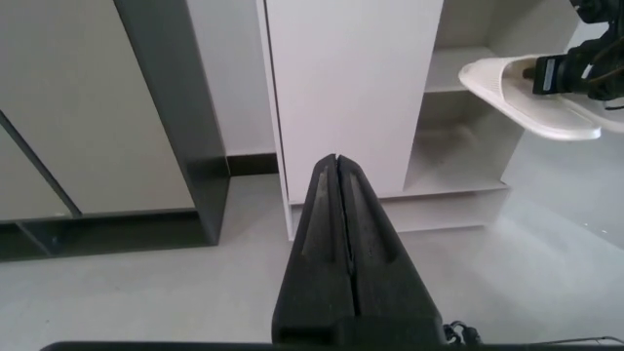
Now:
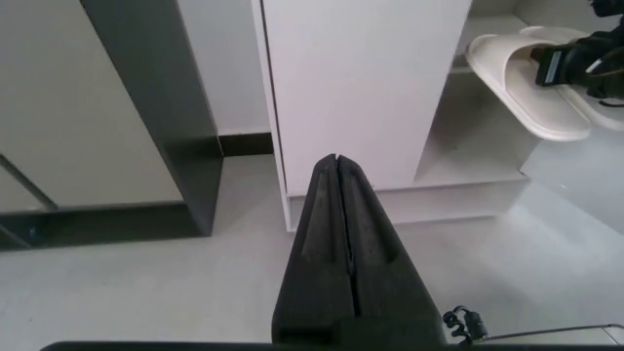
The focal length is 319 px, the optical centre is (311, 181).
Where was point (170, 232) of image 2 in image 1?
[180, 242]
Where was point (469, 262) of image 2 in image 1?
[460, 268]
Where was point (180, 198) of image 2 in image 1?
[192, 205]
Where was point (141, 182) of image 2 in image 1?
[158, 189]
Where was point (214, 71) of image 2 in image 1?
[224, 97]
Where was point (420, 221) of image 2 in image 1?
[413, 232]
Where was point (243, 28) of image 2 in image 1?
[251, 60]
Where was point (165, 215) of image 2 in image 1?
[176, 227]
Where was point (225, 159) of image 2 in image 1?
[232, 178]
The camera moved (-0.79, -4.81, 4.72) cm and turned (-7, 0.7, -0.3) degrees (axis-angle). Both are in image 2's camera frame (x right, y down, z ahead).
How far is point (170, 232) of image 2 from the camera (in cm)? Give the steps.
In image 1: (180, 242)
Lens distortion: small
Corrected for the turn = (180, 242) rotated by (7, -0.7, 0.3) degrees = (177, 202)
Disparity in y = 202 - 232 = -30 px
Pixels from centre = 202 - 181 = 21 px
Depth = (focal length * move down - pixels from centre * move ahead) / disparity = (319 * (-4.81) - 21 * 4.72) / (-30) = (-1534.39 - 99.12) / (-30) = -1633.51 / (-30) = 54.5 cm
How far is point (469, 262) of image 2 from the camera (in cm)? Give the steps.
In image 1: (460, 268)
Lens distortion: small
Corrected for the turn = (460, 268) rotated by (7, -0.7, 0.3) degrees = (451, 228)
Disparity in y = 228 - 262 = -34 px
Pixels from centre = 228 - 181 = 47 px
Depth = (focal length * move down - pixels from centre * move ahead) / disparity = (319 * (-4.81) - 47 * 4.72) / (-34) = (-1534.39 - 221.84) / (-34) = -1756.23 / (-34) = 51.7 cm
